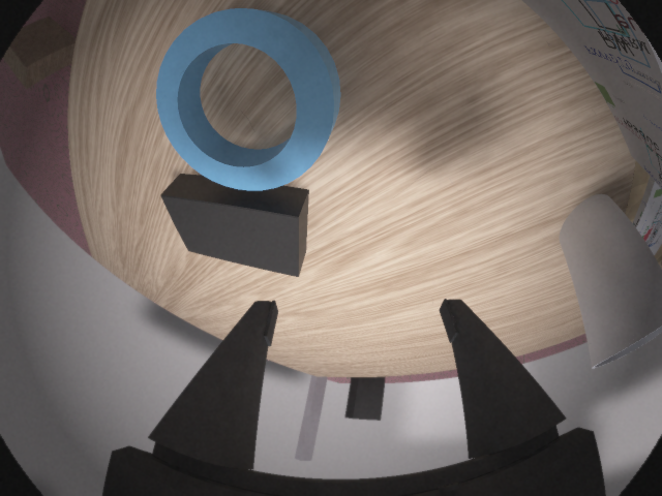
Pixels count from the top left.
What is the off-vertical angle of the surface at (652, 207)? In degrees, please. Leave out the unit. 88
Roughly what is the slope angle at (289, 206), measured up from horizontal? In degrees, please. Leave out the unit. 90
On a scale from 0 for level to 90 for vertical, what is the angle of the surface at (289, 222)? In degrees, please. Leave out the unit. 1
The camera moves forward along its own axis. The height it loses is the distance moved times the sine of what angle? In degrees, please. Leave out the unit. 39
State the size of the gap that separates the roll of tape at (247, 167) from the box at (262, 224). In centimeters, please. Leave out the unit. 1.0
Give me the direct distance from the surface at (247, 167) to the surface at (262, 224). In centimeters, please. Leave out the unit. 4.3
